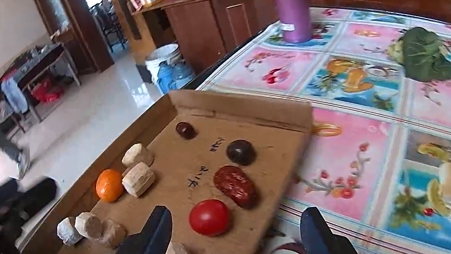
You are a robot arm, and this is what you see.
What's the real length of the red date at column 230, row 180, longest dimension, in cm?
4.4cm.
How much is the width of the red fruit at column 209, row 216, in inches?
1.3in.
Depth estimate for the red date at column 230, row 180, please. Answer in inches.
8.6in.
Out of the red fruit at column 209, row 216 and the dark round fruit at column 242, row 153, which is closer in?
The red fruit.
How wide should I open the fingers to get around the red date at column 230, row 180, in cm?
2.4cm.
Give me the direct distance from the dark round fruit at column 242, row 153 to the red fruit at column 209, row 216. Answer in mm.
78mm.
